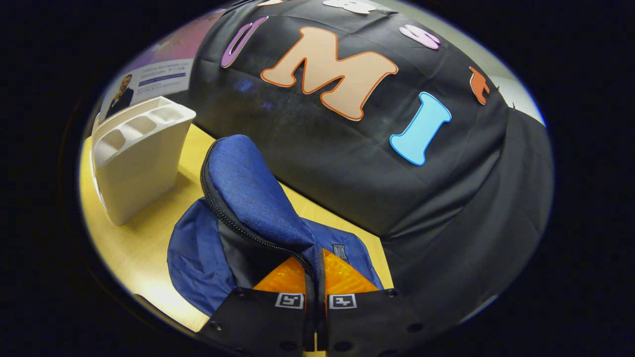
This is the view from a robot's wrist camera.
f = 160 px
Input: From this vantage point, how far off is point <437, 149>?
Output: 0.457 meters
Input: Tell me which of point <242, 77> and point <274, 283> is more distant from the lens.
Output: point <242, 77>
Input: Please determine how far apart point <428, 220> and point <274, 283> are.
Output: 0.738 meters
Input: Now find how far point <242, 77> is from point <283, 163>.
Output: 0.427 meters
